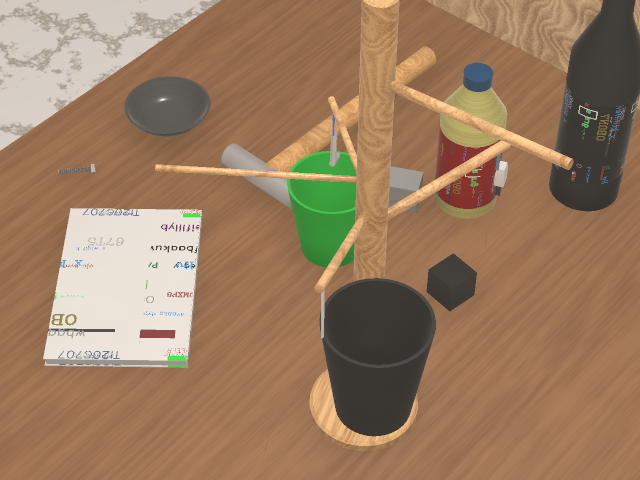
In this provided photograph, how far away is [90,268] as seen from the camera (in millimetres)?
1497

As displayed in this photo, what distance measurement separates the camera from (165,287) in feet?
4.856

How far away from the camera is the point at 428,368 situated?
142.4 centimetres

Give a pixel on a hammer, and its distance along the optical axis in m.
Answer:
(315, 135), 1.615 m

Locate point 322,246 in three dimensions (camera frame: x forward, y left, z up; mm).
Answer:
(1484, -3, -7)

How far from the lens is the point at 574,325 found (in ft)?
4.797

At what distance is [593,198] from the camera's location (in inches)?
61.30

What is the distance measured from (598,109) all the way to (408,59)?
309 mm

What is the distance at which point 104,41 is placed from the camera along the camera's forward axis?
3.253 m

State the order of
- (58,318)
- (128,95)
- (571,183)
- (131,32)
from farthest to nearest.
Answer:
(131,32) > (128,95) > (571,183) > (58,318)

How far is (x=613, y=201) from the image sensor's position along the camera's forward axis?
5.183 feet

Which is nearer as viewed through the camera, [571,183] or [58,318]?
[58,318]

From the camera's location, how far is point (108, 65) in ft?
10.488

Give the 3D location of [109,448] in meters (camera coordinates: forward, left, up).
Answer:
(1.358, 0.197, -0.195)

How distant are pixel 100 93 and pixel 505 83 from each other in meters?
0.475

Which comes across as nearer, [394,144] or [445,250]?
[445,250]

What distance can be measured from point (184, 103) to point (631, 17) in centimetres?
53.4

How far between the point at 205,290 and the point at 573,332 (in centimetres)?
37.5
